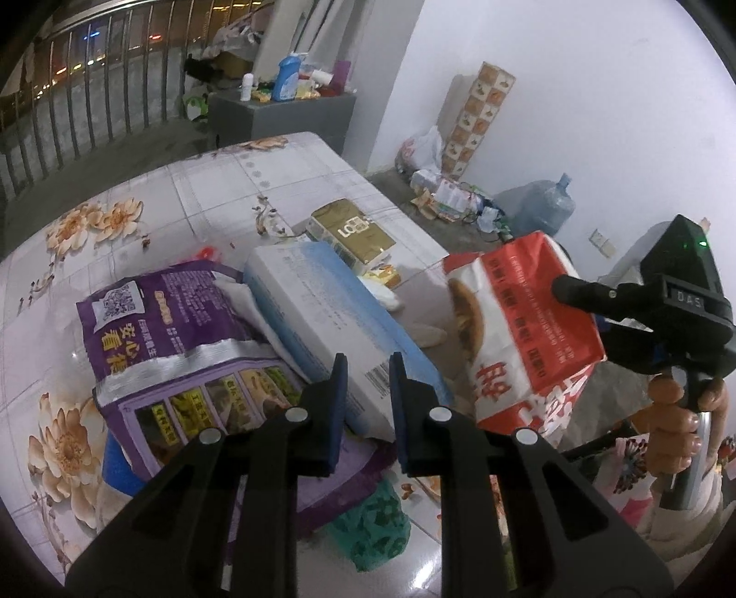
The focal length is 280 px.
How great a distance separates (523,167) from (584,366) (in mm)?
1589

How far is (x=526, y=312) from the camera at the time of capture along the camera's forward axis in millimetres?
154

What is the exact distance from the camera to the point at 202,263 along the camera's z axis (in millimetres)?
159

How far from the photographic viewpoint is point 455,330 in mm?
263

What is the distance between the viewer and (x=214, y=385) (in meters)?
0.10

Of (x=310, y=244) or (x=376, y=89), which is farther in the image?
(x=376, y=89)

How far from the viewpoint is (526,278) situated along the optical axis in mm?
163

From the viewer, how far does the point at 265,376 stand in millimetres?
127

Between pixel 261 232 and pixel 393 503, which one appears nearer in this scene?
pixel 393 503

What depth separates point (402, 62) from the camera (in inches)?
36.55

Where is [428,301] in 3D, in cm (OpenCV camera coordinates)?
(5.8, 0.8, 27.8)

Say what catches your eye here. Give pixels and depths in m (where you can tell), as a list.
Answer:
- grey cabinet [281, 114]: 0.812 m
- water jug [543, 209]
- purple snack bag [175, 349]: 0.104 m
- crumpled green wrapper [377, 515]: 0.112 m
- gold box [352, 229]: 0.257 m
- floral table [184, 193]: 0.275 m

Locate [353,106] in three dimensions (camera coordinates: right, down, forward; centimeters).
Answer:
(-7.4, -84.7, 108.3)

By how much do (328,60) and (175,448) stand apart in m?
1.60

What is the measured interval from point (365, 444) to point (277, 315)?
8.9 cm

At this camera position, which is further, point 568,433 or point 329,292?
point 568,433

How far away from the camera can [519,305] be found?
6.22 inches

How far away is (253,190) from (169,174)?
0.14 meters
